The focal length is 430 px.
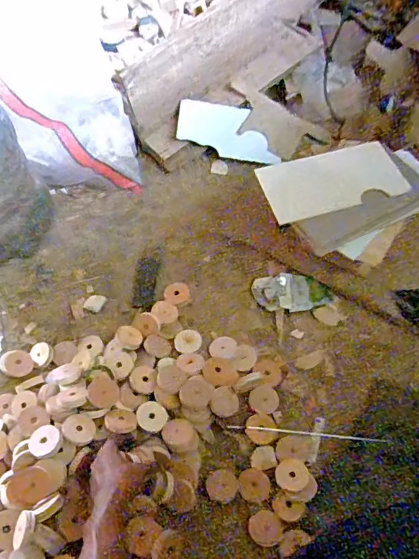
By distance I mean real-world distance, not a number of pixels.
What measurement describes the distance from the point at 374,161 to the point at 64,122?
619 mm

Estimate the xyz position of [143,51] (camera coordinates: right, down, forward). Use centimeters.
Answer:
(-16.5, -53.9, 111.6)

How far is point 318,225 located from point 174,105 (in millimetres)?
453

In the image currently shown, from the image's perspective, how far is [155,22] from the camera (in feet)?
3.66

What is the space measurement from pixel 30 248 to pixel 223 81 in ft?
1.93

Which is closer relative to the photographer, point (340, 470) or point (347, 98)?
point (340, 470)

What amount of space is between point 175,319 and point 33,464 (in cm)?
36.4

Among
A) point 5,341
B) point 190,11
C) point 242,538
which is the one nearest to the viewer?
point 242,538

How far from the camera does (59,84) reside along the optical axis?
0.97 m

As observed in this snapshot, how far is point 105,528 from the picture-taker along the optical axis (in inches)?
22.84

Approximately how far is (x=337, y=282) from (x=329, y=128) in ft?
1.47

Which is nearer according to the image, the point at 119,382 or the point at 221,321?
the point at 119,382

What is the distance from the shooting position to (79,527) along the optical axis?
0.57m

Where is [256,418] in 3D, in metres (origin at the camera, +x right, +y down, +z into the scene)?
(0.079, 0.240, 0.713)

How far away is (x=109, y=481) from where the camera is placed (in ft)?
2.02

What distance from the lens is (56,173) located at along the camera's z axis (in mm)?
1036

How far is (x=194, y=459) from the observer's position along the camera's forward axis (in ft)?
2.21

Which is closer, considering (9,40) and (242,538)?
(242,538)

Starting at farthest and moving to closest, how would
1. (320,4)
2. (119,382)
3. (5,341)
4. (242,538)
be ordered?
(320,4), (5,341), (119,382), (242,538)

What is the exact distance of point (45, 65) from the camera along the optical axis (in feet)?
3.33

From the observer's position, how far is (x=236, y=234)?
0.95 metres

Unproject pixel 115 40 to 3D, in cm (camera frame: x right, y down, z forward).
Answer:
(-23.9, -58.1, 114.7)

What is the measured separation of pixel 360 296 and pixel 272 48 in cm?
66.4
